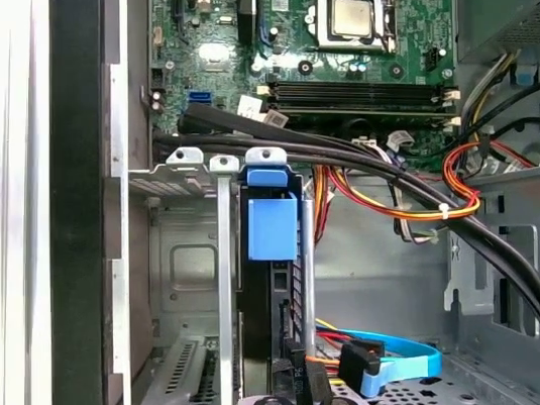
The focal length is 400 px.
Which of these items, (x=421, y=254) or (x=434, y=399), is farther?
(x=421, y=254)

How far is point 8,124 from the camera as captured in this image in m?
0.318

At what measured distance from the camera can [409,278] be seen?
1.098ft

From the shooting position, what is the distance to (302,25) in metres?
0.322

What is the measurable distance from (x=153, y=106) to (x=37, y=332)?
198 mm

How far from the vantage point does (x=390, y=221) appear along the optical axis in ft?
1.104

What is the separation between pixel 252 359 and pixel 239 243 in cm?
5.0

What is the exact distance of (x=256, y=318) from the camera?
17.1 centimetres

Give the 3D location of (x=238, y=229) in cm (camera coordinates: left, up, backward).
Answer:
(1.4, -1.2, -17.5)

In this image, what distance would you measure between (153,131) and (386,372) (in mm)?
233

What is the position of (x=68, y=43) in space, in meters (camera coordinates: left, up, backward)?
(0.075, 0.059, -0.151)

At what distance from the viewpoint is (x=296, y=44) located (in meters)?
0.321

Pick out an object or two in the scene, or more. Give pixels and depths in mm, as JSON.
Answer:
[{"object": "disk", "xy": [265, 306], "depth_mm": 172}, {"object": "green motherboard", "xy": [306, 34], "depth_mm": 322}]

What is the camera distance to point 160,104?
0.999 ft

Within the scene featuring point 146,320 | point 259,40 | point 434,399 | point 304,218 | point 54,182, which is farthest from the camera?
point 259,40

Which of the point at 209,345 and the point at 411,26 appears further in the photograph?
the point at 411,26

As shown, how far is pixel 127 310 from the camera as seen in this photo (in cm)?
15.5

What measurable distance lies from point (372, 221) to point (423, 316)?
0.302 feet
